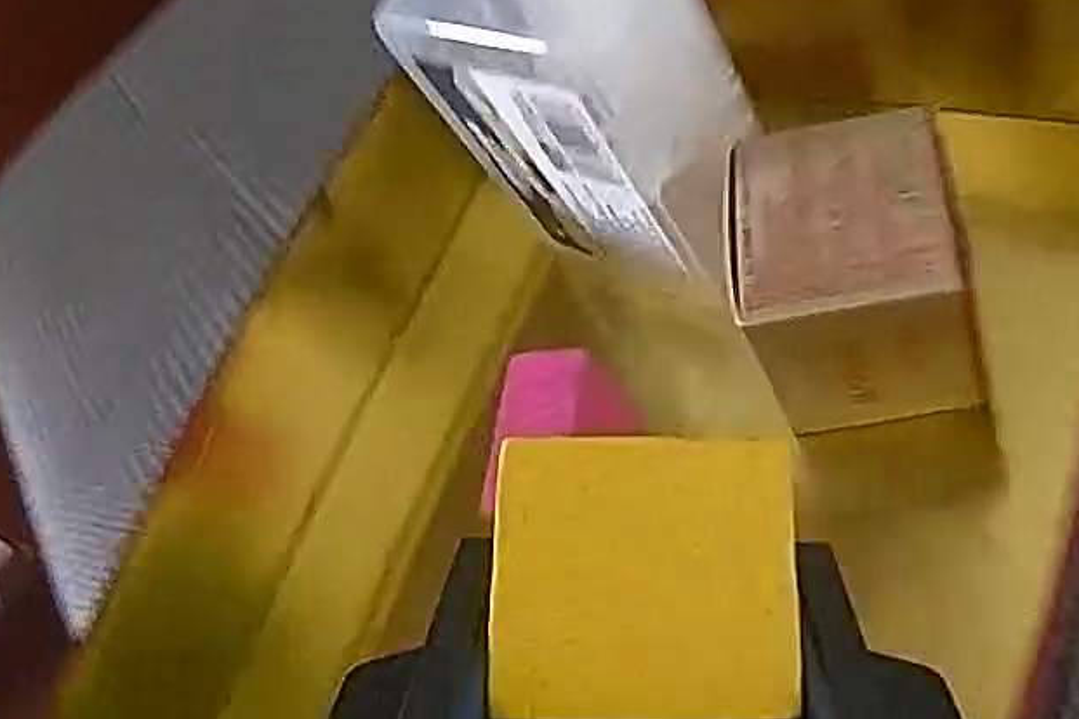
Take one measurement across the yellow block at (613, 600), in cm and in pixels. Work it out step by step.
Real size ≈ 3.2 cm
Edges: (490, 600), (800, 600)
Size in the image = 800 - 490 = 310 px
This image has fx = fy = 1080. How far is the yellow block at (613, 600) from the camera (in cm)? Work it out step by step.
Distance = focal length × real size / size in the image = 1080 × 3.2 / 310 = 11.1 cm
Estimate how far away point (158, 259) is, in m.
0.357
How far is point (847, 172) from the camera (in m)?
0.206
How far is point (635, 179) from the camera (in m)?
0.211
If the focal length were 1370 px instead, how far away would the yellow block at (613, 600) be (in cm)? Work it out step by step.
Distance = focal length × real size / size in the image = 1370 × 3.2 / 310 = 14.1 cm
